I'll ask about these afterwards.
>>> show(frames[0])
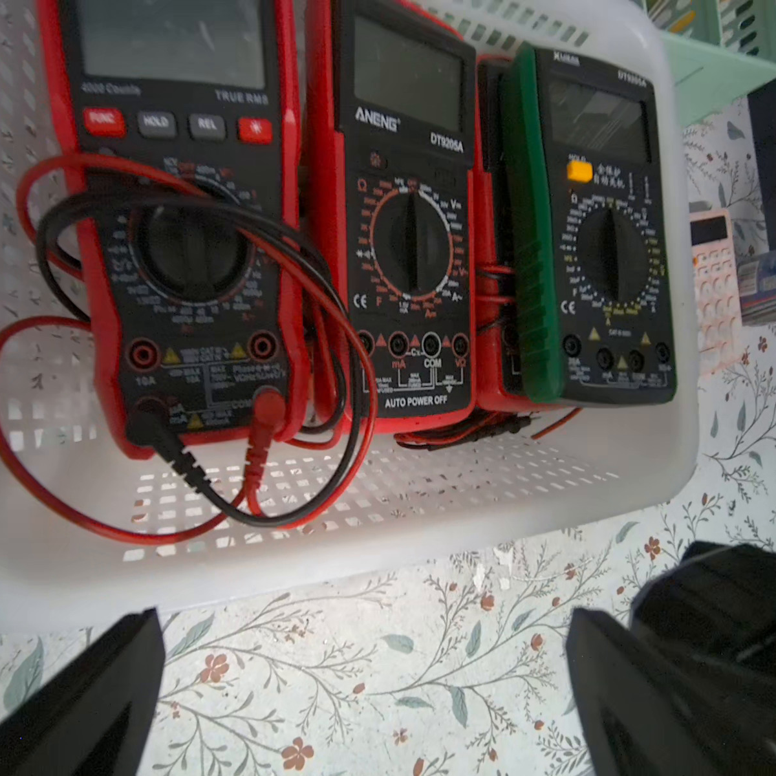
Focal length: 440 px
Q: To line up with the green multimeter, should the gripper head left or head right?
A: Right.
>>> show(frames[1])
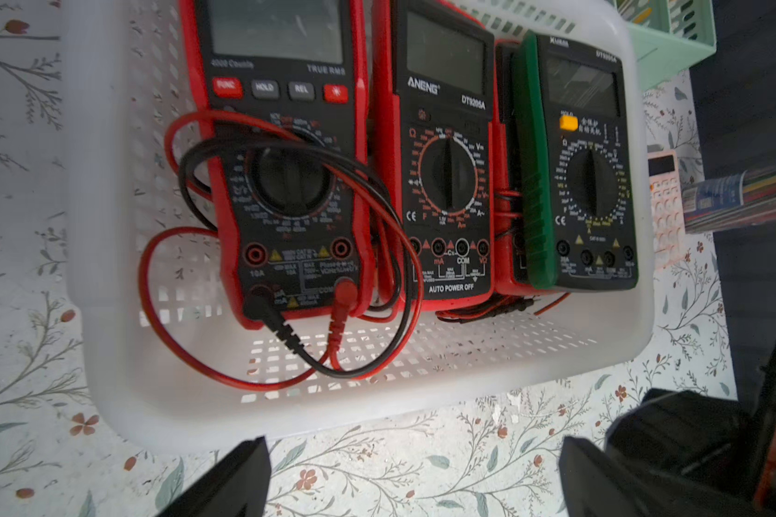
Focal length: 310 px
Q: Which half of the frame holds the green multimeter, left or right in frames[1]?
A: Right.
